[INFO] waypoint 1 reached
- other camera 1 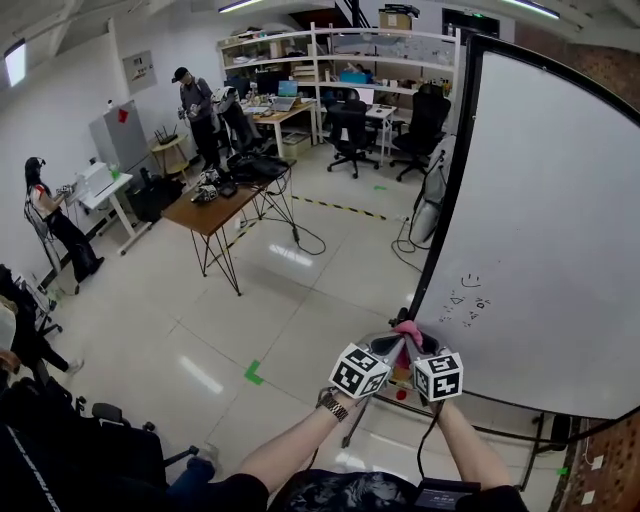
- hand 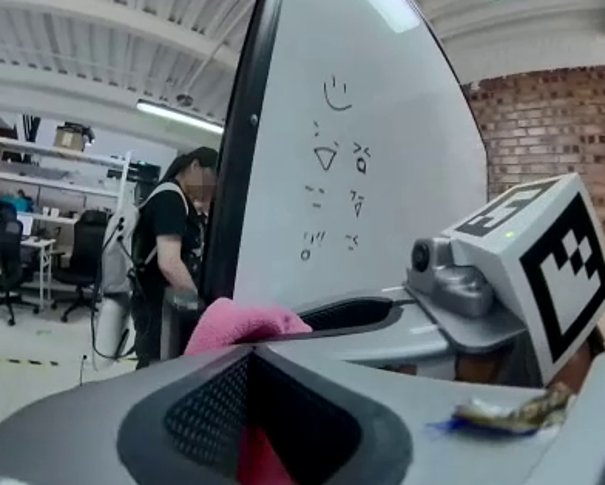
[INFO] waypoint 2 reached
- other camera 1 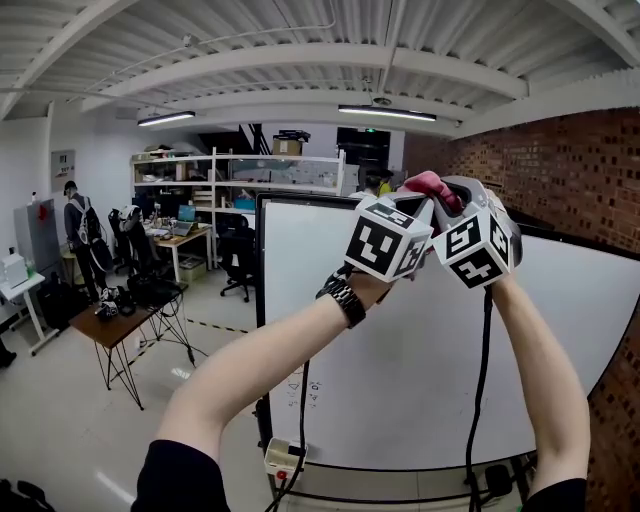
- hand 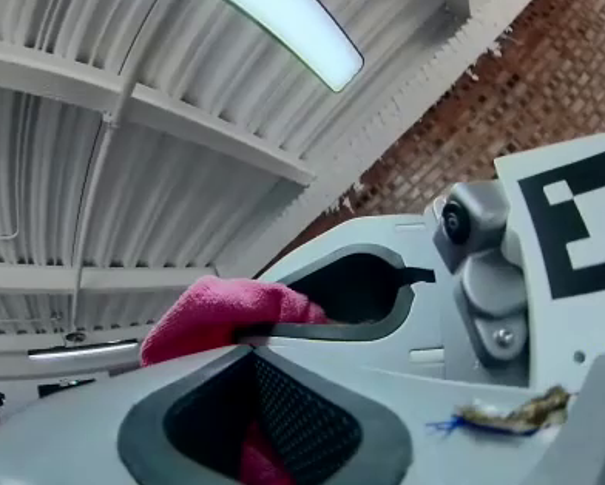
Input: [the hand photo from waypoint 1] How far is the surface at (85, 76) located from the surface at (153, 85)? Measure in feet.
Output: 3.0 ft
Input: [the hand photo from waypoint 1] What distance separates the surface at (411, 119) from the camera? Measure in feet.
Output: 1.0 ft
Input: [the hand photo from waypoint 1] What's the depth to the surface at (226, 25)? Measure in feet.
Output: 4.5 ft
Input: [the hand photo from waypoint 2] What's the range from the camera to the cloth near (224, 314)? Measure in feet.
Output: 0.3 ft
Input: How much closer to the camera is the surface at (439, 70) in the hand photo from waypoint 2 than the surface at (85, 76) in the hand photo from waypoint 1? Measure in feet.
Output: 2.0 ft
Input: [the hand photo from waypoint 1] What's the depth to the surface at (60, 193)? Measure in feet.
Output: 7.1 ft
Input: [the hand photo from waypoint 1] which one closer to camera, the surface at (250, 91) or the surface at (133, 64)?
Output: The surface at (250, 91)
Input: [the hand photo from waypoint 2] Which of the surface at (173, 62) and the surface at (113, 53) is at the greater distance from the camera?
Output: The surface at (173, 62)
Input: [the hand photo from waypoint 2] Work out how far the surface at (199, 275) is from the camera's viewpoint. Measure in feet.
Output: 7.1 ft
